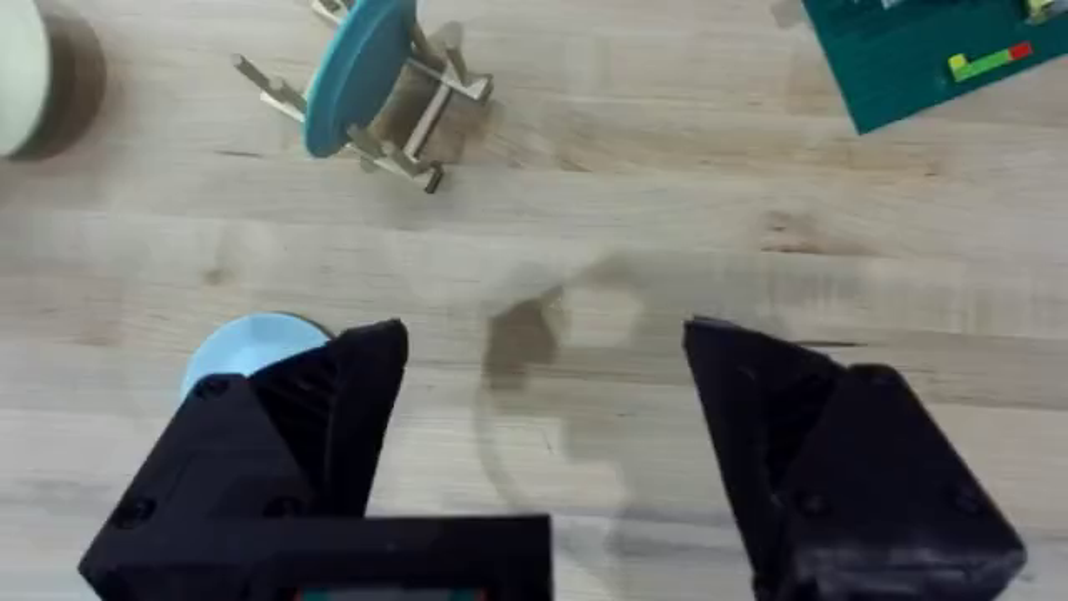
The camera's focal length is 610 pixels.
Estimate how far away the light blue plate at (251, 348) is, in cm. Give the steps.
Actual size ≈ 8.9 cm
Edge pixels: (185, 370), (309, 320)
Size in pixels = √((309 − 185)² + (370 − 320)²) = 134 px
Distance = focal length × actual size / size in pixels = 610 × 8.9 / 134 = 40.5 cm
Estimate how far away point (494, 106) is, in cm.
40.7
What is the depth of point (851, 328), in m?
0.392
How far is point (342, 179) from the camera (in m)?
0.409
